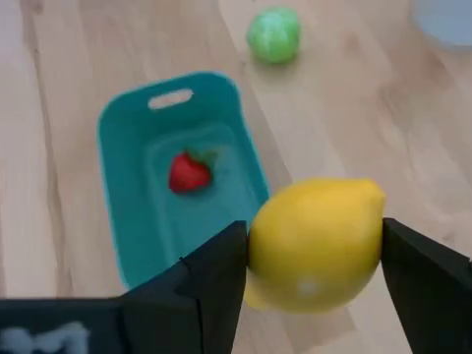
Operator: Suppose a light puff of air blows the red strawberry located at (190, 172) slightly toward the camera's right. Do the red strawberry located at (190, 172) and the yellow lemon end up closer together or further apart?
Robot: closer together
Operator: Would moving the red strawberry located at (190, 172) rightward in the camera view bring it horizontally closer to the yellow lemon?
Robot: yes
Operator: With focus locked on the yellow lemon, does the red strawberry located at (190, 172) sit behind the focus or in front of the focus?
Robot: behind the focus
Operator: Counting pixel rows from the top of the image, which of the yellow lemon or the red strawberry located at (190, 172) has the higher row index?
Robot: the yellow lemon
Operator: Should the camera pan right to bring the container located at (463, 23) to the centre of the shot?
Robot: yes
